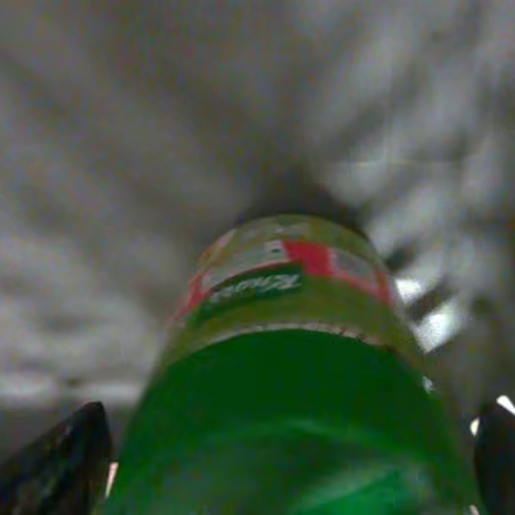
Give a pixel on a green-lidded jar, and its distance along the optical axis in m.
(288, 329), 0.086 meters
